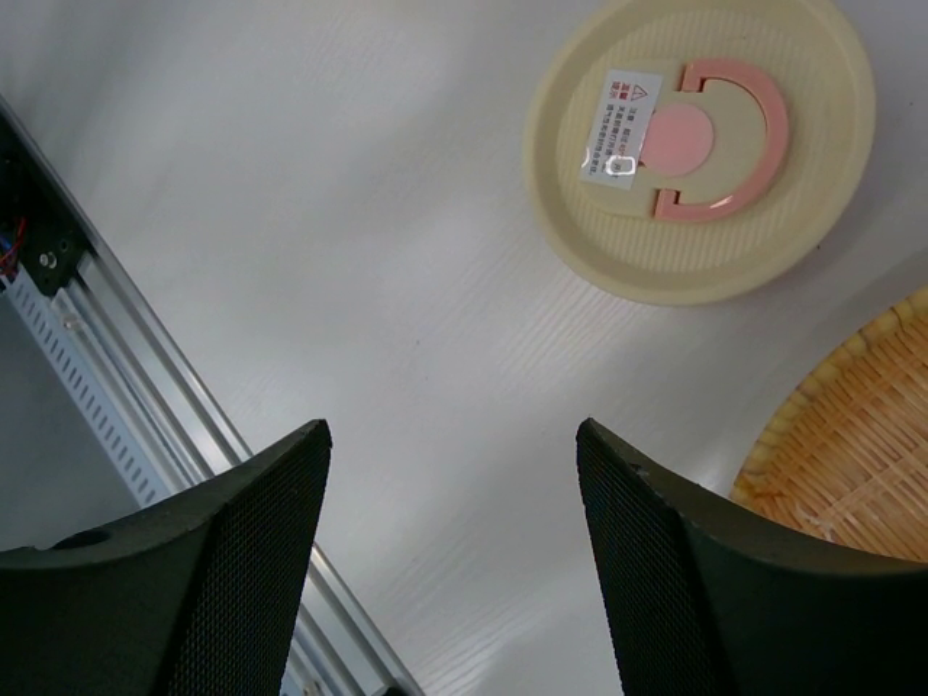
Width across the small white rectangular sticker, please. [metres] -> 0.019m
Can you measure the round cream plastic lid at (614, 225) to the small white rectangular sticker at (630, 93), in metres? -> 0.046m
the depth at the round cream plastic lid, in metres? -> 0.211m
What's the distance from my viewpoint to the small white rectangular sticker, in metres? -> 0.200m
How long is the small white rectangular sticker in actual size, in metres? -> 0.039m
